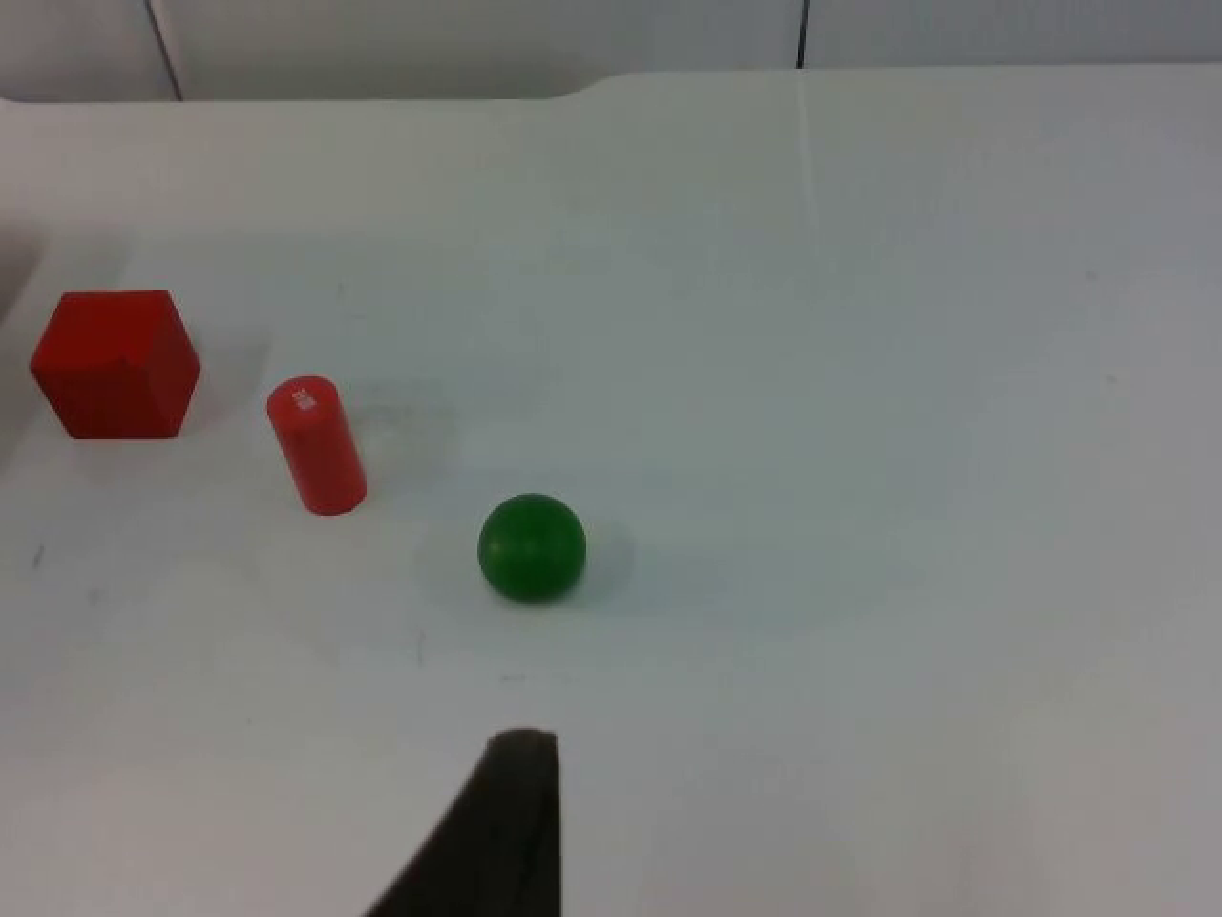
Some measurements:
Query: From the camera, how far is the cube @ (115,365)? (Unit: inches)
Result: 20.0in.
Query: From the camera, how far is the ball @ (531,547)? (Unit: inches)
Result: 17.9in.
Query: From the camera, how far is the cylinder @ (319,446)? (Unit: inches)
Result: 18.8in.
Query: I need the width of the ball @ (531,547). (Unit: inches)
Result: 1.7in.
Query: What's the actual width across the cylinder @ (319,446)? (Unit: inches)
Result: 1.1in.
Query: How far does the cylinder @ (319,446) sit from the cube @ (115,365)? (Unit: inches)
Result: 4.2in.
